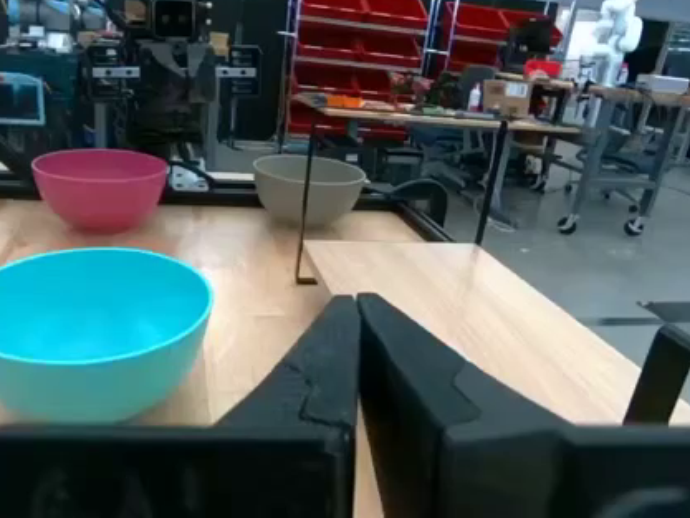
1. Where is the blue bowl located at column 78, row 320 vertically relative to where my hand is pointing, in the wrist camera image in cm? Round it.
14 cm down
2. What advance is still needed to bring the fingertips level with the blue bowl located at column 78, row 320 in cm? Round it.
approx. 24 cm
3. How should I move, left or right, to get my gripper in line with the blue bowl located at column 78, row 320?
left
